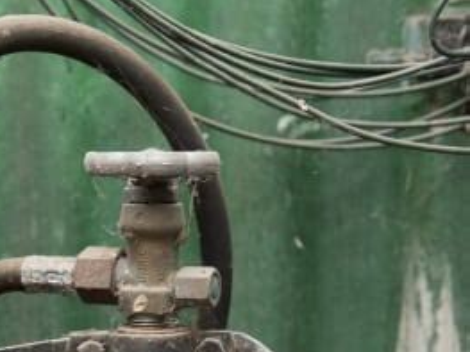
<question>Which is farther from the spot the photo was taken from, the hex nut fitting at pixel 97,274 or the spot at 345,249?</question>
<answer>Of the hex nut fitting at pixel 97,274 and the spot at 345,249, the more distant from the viewpoint is the spot at 345,249.</answer>
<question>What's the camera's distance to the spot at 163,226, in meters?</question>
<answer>The camera is separated from the spot at 163,226 by 1.210 m.</answer>
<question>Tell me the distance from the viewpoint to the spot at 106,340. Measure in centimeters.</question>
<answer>In camera coordinates, the spot at 106,340 has a depth of 123.3 cm.</answer>
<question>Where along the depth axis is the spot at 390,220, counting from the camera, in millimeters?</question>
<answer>The spot at 390,220 lies at roughly 1468 mm from the camera.</answer>
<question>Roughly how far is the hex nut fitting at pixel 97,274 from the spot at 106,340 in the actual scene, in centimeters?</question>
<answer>Going straight from the hex nut fitting at pixel 97,274 to the spot at 106,340 covers 3.8 cm.</answer>
